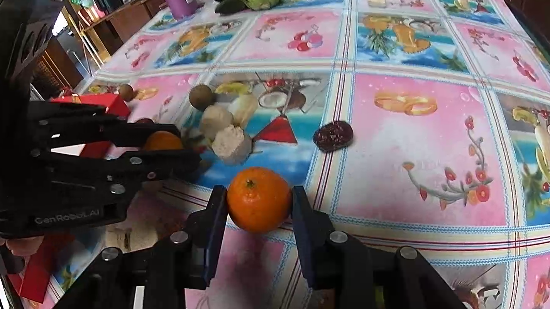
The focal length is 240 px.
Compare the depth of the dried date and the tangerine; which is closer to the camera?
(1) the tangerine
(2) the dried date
1

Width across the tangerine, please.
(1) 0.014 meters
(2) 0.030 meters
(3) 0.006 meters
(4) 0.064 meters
2

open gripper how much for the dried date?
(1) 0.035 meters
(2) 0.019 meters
2

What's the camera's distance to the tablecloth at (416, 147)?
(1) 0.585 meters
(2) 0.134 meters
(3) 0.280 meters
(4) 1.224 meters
2

